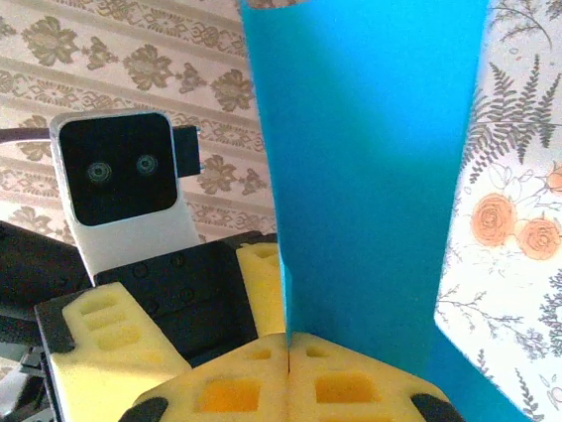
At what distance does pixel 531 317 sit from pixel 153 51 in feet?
1.902

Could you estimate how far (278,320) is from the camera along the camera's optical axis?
138 mm

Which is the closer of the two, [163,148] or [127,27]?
[163,148]

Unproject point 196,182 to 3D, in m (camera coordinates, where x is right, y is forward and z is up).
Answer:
(-0.141, 0.648, 0.048)

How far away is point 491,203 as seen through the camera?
286 millimetres

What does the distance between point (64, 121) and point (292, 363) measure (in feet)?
0.404

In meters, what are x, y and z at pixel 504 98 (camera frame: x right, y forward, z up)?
(0.170, 0.290, 0.085)

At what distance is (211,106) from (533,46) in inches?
18.09

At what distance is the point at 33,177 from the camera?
575 millimetres

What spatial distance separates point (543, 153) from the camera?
251 millimetres

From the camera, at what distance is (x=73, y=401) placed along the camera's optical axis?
0.090 m

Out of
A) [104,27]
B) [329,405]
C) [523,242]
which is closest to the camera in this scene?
[329,405]

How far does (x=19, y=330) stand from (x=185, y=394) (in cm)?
18.0

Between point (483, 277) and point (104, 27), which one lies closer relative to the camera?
point (483, 277)

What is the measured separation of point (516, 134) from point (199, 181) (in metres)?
0.483

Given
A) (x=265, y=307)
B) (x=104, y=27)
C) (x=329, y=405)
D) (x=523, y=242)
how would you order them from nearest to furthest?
(x=329, y=405) → (x=265, y=307) → (x=523, y=242) → (x=104, y=27)

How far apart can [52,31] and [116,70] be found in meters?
0.097

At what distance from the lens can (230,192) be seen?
66.5cm

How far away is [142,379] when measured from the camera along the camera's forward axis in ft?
0.292

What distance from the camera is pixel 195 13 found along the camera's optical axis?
58.2 cm

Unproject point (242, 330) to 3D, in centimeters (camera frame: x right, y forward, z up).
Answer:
(-1.7, 16.9, -5.2)

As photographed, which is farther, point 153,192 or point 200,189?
point 200,189

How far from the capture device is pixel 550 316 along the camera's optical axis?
0.754ft
